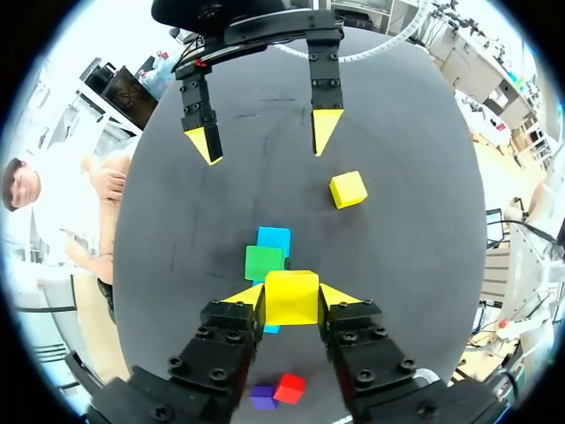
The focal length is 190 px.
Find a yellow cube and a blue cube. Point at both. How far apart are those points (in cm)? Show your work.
Yellow cube: pixel (348, 190), depth ≈ 18.6 cm
Blue cube: pixel (275, 238), depth ≈ 18.5 cm
Difference in the image plane ≈ 8.9 cm
Depth difference = 18.6 - 18.5 = 0.1 cm
Straight-line distance = √(difference in the image plane² + depth difference²) = √(8.9² + 0.1²) = 8.9 cm
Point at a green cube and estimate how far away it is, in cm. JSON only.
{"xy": [261, 260], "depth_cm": 15.3}
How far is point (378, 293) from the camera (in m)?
0.190
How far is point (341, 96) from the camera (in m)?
0.102
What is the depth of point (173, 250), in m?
0.224
